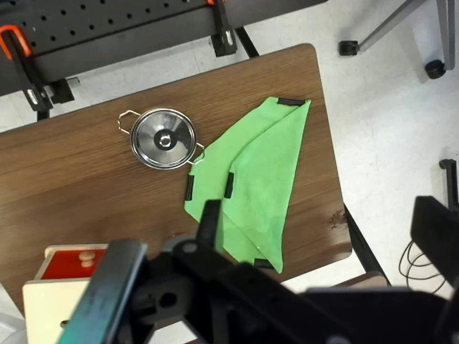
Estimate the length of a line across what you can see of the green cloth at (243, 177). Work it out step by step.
Actual span ≈ 18.2 cm
Edge pixels: (191, 169), (292, 186)
Apparent span = sqrt((292 - 191)^2 + (186 - 169)^2) = 102 px
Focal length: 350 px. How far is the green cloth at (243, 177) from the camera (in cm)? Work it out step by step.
Distance from the camera = focal length * actual span / apparent span = 350 * 18.2 / 102 = 62.5 cm
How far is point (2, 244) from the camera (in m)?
0.58
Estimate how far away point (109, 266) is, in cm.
10.2
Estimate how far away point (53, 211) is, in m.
0.58
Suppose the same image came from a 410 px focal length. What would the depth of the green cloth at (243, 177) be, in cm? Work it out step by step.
Distance from the camera = focal length * actual span / apparent span = 410 * 18.2 / 102 = 73.2 cm
